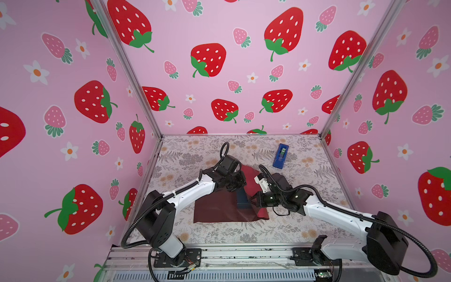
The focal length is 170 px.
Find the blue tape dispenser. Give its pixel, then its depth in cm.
(279, 159), 102.0 cm
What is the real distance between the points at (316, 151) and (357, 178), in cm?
29.2
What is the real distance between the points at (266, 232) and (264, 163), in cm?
41.0
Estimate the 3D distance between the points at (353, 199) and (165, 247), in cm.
100.4
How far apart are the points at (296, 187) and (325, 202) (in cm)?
11.6
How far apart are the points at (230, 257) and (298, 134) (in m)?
0.913
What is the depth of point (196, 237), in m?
0.812
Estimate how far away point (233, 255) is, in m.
0.780
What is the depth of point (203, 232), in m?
0.829
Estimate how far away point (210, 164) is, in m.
1.084
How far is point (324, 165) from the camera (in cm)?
107.9
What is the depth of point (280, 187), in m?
0.625
